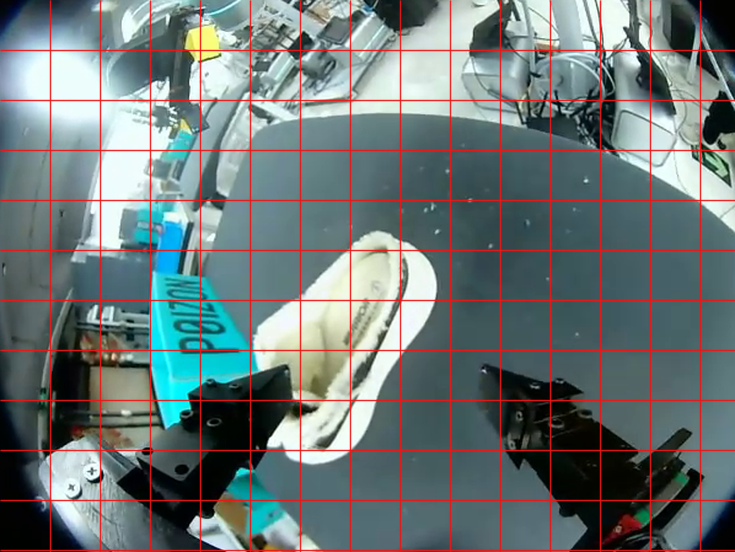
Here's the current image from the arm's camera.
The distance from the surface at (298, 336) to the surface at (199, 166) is 52.0 inches.
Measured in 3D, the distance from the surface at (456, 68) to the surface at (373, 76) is 24.2 inches.
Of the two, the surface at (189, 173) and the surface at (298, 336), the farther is the surface at (189, 173).
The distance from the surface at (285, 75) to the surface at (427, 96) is 80.9 inches.
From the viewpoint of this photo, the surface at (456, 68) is 39.4 inches away.
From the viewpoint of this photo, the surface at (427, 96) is 42.9 inches away.
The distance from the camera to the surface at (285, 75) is 84.0 inches.
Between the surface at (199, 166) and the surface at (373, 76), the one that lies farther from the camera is the surface at (373, 76).
